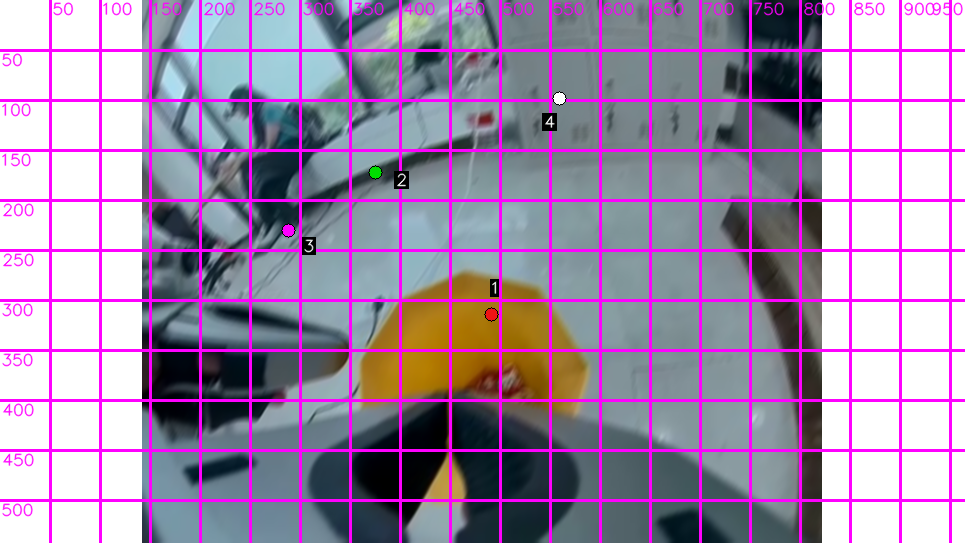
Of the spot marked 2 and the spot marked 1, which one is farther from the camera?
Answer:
the spot marked 2
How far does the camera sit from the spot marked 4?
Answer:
71.5 centimetres
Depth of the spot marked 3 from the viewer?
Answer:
125.5 centimetres
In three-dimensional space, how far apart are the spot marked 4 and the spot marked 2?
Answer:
129.7 centimetres
